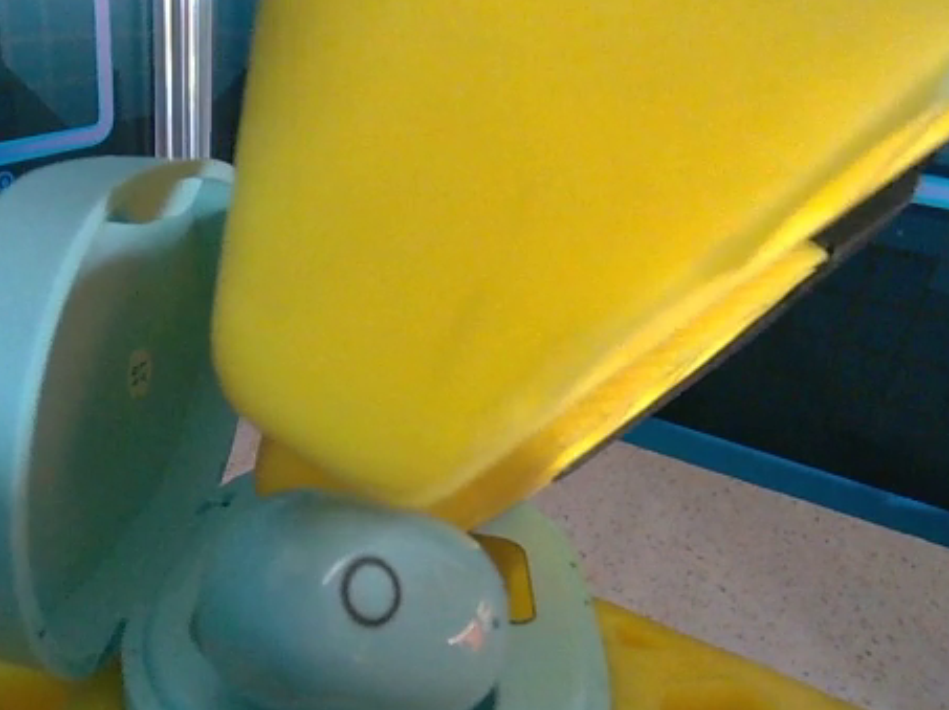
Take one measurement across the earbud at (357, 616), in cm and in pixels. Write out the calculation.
True size ≈ 1.9 cm
Edges: (201, 583), (502, 648)
Size in pixels = √((502 - 201)² + (648 - 583)²) = 308 px
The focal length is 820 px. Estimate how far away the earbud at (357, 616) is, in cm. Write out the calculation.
Depth = focal length × true size / size in pixels = 820 × 1.9 / 308 = 5.1 cm
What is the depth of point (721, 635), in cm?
43.5
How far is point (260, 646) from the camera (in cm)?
4.7
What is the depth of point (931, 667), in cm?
42.6
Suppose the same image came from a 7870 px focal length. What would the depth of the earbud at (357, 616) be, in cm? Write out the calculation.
Depth = focal length × true size / size in pixels = 7870 × 1.9 / 308 = 48.5 cm
